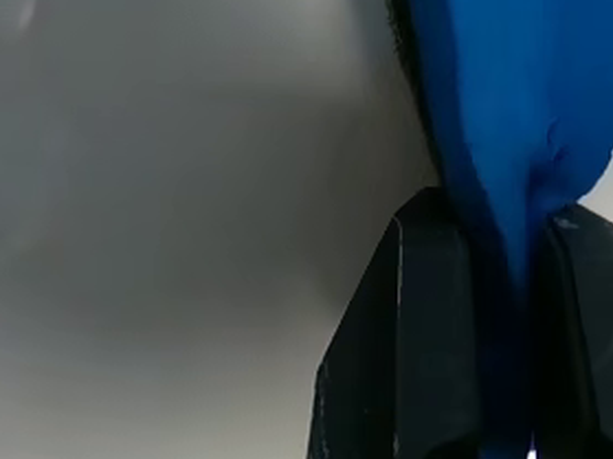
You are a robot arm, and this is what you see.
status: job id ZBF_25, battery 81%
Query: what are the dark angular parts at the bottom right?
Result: gripper fingers
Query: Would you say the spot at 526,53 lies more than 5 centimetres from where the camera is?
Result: yes
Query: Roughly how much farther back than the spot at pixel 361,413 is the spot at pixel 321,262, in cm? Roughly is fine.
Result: 5 centimetres
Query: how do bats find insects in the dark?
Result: Most insect-eating bats use echolocation, making calls and listening for the echoes.
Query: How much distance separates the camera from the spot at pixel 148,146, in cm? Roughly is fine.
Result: 13 centimetres
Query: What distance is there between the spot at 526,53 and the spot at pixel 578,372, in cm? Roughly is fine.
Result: 4 centimetres
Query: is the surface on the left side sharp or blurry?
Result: It's blurry, with hardly any detail visible.
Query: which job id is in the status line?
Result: ZBF_25
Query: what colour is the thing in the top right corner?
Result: It's blue.
